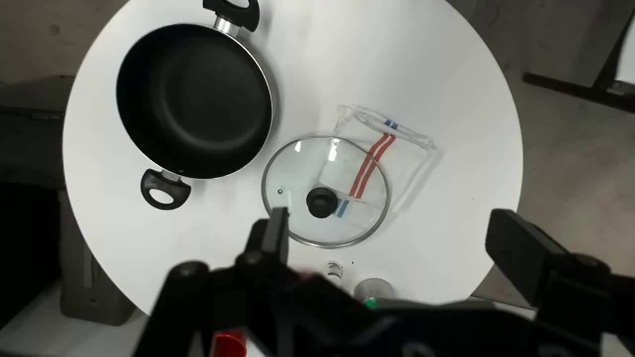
Q1. Which one is less deep in the scene, the spot at pixel [95, 234] or the spot at pixel [35, 113]?
A1. spot at pixel [95, 234]

Q2. Depth of the spot at pixel [560, 34] from the viewer? (in centimeters) Just the number.
A2. 126.6

Q3. Which of the spot at pixel [79, 277] or the spot at pixel [614, 286] is the shorter distance from the camera?
A3. spot at pixel [614, 286]

